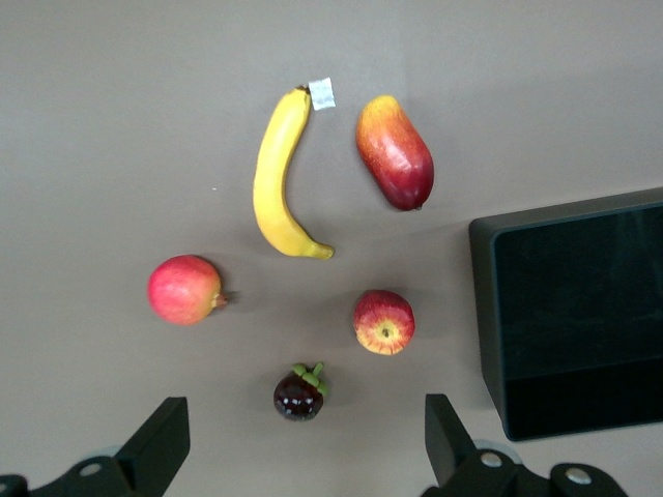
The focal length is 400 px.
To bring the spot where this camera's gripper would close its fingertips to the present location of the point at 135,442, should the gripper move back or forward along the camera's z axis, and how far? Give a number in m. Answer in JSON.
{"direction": "back", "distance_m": 0.048}

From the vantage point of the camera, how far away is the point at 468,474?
99 mm

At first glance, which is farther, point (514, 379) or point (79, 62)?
point (514, 379)

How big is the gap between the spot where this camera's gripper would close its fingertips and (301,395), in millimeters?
332

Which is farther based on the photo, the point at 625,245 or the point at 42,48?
the point at 625,245

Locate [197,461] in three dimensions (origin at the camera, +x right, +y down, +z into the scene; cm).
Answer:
(-19.4, 29.5, 56.3)

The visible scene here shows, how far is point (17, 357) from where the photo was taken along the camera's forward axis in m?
0.523

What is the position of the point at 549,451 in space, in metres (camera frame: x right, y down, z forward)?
(0.298, 0.276, 0.551)

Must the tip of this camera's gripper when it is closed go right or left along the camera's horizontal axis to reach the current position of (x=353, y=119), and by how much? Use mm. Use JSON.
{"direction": "right", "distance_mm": 31}

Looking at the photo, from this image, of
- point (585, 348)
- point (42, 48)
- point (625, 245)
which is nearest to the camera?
point (42, 48)

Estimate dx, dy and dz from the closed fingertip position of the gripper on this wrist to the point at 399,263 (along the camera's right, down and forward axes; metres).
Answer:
(0.088, -0.050, 0.321)

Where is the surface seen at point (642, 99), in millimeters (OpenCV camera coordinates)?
(336, -167, 434)

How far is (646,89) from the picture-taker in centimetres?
43.1

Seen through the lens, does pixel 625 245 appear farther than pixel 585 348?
No

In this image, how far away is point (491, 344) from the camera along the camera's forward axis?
1.439 feet

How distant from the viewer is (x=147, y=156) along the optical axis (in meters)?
0.455

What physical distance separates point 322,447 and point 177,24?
0.550 metres

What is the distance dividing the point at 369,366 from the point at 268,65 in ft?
1.240

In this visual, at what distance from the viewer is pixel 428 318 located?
50.3cm

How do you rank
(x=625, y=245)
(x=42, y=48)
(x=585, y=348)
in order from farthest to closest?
(x=585, y=348)
(x=625, y=245)
(x=42, y=48)

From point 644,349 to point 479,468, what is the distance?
0.547m

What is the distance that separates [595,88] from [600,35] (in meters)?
0.052

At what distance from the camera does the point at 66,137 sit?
45.0cm

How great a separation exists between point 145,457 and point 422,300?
41.5 cm

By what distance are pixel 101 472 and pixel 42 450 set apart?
24.41 inches

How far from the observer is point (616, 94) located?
43.3cm

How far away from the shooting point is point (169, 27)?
420mm
